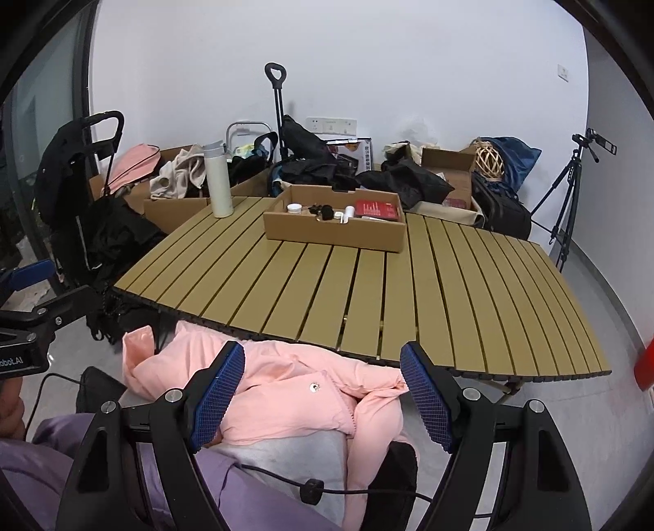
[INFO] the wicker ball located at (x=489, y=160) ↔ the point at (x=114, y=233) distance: 158.6 cm
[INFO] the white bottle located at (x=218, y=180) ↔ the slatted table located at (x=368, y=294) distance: 50.7 cm
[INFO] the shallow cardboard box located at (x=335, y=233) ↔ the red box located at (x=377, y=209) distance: 16.7 cm
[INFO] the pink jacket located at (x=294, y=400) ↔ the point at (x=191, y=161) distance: 93.3 cm
